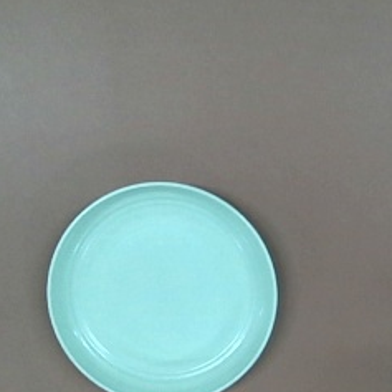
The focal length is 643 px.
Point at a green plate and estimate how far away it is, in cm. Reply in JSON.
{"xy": [161, 293], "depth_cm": 57.5}
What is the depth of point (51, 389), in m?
0.599
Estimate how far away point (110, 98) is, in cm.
54.7
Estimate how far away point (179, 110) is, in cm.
54.9
